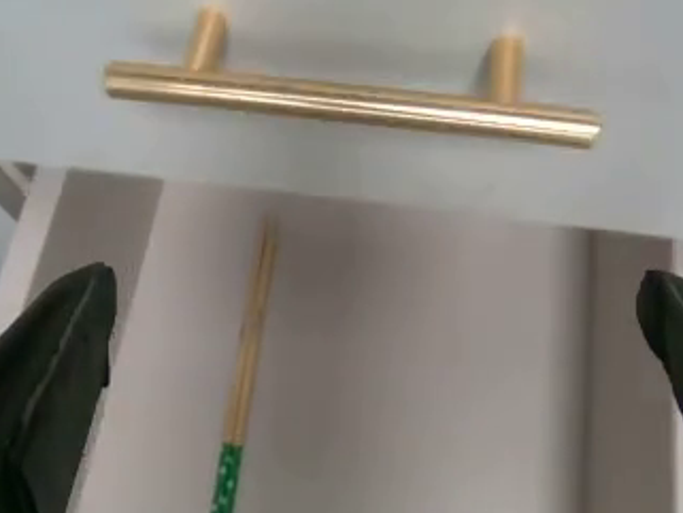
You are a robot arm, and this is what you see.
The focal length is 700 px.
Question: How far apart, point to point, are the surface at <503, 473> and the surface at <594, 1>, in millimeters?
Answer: Roughly 326 mm in a straight line.

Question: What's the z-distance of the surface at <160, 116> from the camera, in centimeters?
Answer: Roughly 25.4 cm.

